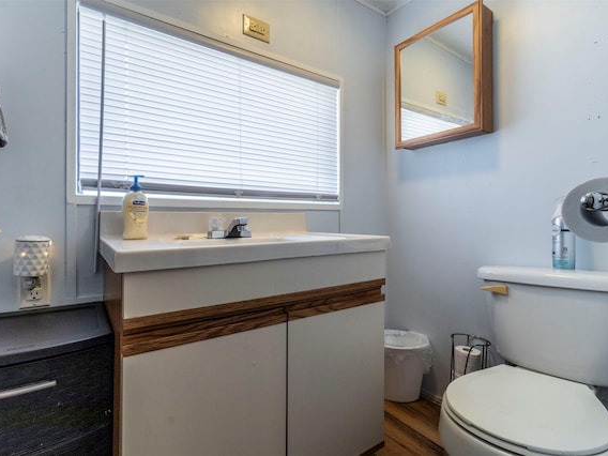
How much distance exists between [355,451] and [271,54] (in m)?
1.66

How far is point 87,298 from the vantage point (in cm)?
114

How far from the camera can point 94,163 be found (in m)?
1.18

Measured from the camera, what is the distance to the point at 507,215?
1451 millimetres

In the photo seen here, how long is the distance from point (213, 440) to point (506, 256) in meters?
1.31

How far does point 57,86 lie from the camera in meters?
1.10

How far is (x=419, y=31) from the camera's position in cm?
179

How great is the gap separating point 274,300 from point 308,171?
0.89 meters

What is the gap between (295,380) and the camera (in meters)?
1.06

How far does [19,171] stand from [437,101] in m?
1.70

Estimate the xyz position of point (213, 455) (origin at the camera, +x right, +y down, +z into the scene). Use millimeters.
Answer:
(-243, 610, 907)

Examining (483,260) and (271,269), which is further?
(483,260)

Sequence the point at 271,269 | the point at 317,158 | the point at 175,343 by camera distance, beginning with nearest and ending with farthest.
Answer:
the point at 175,343 < the point at 271,269 < the point at 317,158

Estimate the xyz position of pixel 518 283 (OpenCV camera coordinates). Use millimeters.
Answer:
(769, 197, 1217)

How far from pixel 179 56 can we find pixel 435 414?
1946 mm

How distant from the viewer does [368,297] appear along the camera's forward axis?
125 cm

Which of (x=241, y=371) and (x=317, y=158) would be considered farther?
(x=317, y=158)

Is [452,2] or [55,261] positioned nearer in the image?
[55,261]

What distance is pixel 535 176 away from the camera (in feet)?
4.47

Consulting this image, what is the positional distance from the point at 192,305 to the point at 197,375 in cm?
18

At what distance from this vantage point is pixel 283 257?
1.01m

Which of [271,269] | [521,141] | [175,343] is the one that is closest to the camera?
[175,343]

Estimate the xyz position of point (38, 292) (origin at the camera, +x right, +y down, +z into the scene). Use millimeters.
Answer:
(-829, 201, 1051)
